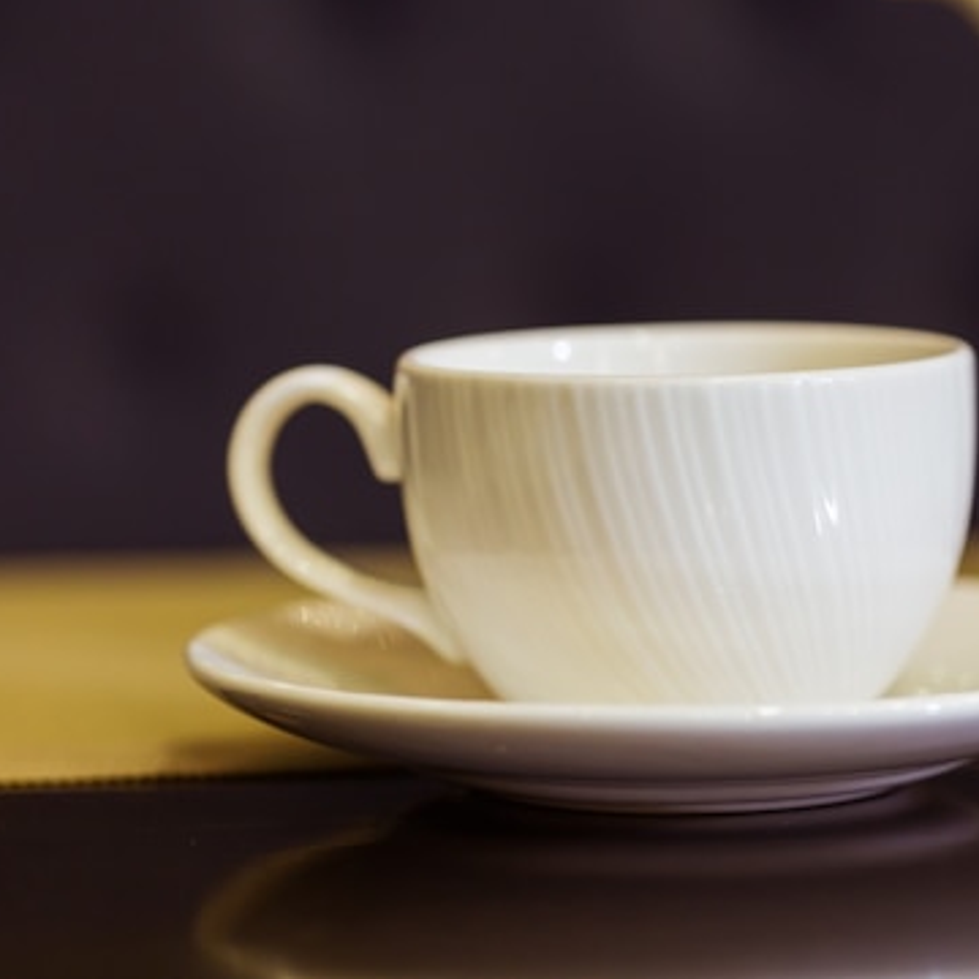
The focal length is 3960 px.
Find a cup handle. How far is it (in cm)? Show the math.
Pixel: (281, 526)
Edge pixels: (273, 379), (452, 662)
Size in pixels = sqrt((452 - 273)**2 + (662 - 379)**2) = 335 px
Actual size ~ 5.3 cm
Distance from the camera = focal length * actual size / size in pixels = 3960 * 5.3 / 335 = 62.7 cm
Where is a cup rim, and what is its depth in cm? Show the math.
Pixel: (681, 333)
Edge pixels: (398, 360), (964, 344)
Size in pixels = sqrt((964 - 398)**2 + (360 - 344)**2) = 566 px
Actual size ~ 9.0 cm
Distance from the camera = focal length * actual size / size in pixels = 3960 * 9.0 / 566 = 63.0 cm
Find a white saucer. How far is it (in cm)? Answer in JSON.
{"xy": [700, 749], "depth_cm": 54.9}
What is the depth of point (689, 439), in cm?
57.4
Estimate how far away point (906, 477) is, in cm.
59.2
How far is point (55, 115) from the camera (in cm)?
97.9
